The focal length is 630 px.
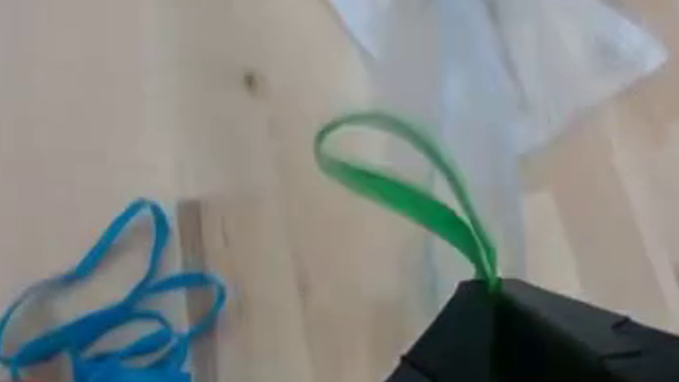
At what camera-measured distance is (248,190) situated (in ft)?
0.939

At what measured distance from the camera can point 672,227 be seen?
0.307m

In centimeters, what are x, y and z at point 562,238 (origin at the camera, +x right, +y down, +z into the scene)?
(10.9, 2.3, 29.6)

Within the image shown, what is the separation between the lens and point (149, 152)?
0.287 metres

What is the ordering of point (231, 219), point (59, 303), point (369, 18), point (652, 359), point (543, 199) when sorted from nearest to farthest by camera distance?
point (652, 359) → point (59, 303) → point (231, 219) → point (543, 199) → point (369, 18)

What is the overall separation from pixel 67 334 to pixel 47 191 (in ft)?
0.202

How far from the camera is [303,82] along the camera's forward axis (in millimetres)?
313

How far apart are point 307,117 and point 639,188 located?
0.175 meters

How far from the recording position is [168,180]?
0.283 m

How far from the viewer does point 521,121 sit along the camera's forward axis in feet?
1.052

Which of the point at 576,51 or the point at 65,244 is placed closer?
the point at 65,244

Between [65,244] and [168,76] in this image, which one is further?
[168,76]

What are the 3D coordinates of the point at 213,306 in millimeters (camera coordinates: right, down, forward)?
(-49, 46, 260)

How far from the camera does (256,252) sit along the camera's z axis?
0.275 meters

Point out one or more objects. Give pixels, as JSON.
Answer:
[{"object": "green rubber band", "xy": [406, 184]}]

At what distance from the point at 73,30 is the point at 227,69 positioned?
7.0cm

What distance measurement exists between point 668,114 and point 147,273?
0.930 ft

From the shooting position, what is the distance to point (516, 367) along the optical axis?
7.7 centimetres
